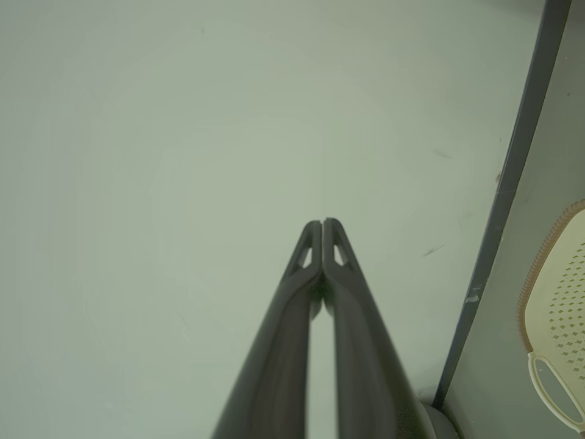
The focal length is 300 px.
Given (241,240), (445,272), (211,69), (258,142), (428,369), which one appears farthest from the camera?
(428,369)

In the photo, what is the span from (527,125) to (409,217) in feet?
0.91

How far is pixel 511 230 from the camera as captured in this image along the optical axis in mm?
638

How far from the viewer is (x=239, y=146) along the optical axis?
522 mm

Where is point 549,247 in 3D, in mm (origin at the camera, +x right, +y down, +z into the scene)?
(342, 37, 373)

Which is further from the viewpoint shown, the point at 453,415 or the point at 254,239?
the point at 453,415

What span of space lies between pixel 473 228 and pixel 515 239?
86mm

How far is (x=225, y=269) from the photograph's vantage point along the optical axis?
0.66 m

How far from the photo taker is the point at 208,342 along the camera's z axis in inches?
31.27

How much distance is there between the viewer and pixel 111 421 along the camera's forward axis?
974 mm

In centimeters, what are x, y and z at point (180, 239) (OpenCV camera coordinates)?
(-21.9, 3.8, 60.8)

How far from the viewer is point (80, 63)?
0.43m

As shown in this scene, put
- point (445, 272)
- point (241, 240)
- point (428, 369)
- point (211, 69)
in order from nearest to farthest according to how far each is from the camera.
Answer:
point (211, 69), point (241, 240), point (445, 272), point (428, 369)

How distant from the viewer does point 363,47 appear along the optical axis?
1.463ft

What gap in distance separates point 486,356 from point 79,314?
40.45 inches

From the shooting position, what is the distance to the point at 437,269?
2.414 feet

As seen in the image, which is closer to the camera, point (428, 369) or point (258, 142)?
point (258, 142)

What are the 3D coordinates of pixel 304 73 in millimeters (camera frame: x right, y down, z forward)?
(21, -228, 463)

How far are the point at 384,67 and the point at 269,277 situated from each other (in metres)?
0.48

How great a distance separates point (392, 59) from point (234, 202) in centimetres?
36.4

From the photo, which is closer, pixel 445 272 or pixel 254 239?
pixel 254 239

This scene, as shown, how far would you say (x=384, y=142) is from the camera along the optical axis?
53.7 cm

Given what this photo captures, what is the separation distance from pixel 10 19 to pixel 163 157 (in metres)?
0.26
